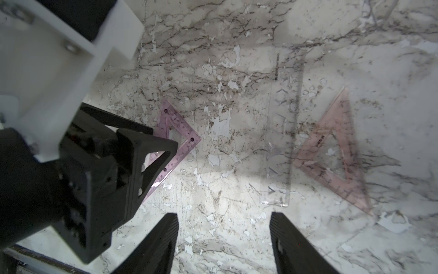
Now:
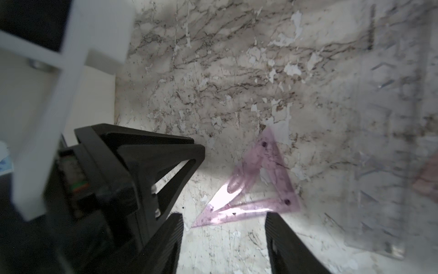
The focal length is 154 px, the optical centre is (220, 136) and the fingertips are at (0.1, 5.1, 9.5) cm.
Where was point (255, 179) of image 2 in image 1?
[204, 162]
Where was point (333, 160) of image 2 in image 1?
[255, 148]
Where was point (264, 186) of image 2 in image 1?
[211, 168]
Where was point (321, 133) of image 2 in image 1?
[249, 130]
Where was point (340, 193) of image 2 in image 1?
[258, 169]
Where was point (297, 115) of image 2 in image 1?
[234, 116]
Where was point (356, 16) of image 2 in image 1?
[270, 58]
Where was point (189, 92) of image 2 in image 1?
[152, 90]
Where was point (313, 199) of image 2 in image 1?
[242, 174]
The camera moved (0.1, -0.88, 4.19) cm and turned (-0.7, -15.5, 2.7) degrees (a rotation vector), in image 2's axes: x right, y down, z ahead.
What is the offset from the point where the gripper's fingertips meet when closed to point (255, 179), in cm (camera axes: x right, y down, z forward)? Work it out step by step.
In image 1: (204, 162)
Lens distortion: small, but non-square pixels can throw off triangulation
Estimated depth: about 13.6 cm
Right of the camera: about 3.1 cm
Down from the camera: about 3.6 cm
Offset = (right, down, depth) - fingertips = (3.1, 3.6, 13.6) - (0.1, 5.1, 9.5) = (3.0, -1.5, 4.1) cm
Between the fingers? no
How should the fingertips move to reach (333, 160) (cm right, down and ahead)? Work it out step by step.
In image 1: (255, 148)
Lens distortion: small
With the camera's turn undone = (255, 148) rotated by (0.7, 15.5, -2.7) degrees = (303, 144)
Parallax in x = 303 - 333 = -30 px
Pixels from centre = 303 - 220 = 83 px
Depth = (focal length * move right - pixels from centre * move ahead) / parallax = (154 * 0.1 - 83 * 4.19) / (-30) = (15.4 - 347.77) / (-30) = -332.37 / (-30) = 11.1 cm
Right of the camera = (x - centre x) * depth / focal length = (333 - 220) * 11.1 / 154 = 8.1 cm
Down from the camera = (y - centre y) * depth / focal length = (160 - 136) * 11.1 / 154 = 1.7 cm
Offset = (right, down, depth) - fingertips = (8.1, 1.7, 11.1) - (0.1, 5.1, 9.5) = (8.0, -3.4, 1.6) cm
Between the fingers? no
